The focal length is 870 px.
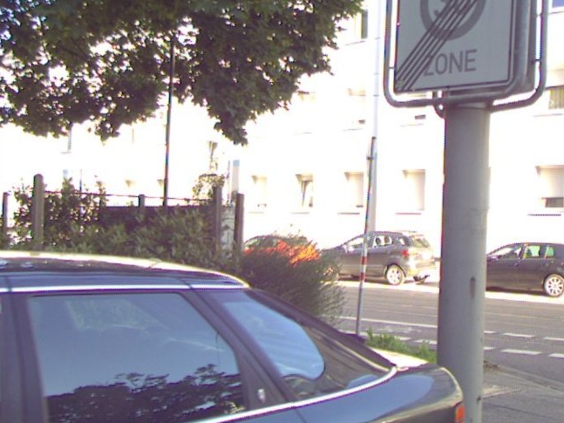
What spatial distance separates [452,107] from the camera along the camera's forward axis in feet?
98.0

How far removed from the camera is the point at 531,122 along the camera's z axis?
91.9 feet

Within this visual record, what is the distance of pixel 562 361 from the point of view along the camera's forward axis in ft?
34.9

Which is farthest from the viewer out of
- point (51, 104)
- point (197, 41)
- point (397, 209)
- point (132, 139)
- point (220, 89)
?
point (132, 139)

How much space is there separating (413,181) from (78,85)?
21.0 metres

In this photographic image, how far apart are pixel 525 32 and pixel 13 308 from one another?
364cm

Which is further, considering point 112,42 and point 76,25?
point 112,42

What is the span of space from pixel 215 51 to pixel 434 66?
3275 millimetres

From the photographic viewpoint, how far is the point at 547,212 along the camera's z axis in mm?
27554

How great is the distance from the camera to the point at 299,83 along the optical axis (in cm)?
932

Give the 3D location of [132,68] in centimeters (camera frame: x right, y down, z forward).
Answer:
(-192, -175, 1101)

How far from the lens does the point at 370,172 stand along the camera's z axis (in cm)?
1138

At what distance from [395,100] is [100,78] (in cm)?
713

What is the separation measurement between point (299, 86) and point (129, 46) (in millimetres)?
3111

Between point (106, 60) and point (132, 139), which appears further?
point (132, 139)

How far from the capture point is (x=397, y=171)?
31.3 meters

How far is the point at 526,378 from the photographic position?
940 centimetres

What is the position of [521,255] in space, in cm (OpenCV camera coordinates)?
(670, 121, 2440)

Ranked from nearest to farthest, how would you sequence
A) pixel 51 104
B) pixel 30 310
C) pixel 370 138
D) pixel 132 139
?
pixel 30 310 < pixel 51 104 < pixel 370 138 < pixel 132 139

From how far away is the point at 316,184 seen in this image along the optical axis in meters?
33.9

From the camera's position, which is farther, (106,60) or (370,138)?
(370,138)

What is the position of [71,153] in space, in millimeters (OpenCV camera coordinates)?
(-11236, -2936, 45813)

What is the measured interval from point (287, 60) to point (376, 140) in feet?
10.8
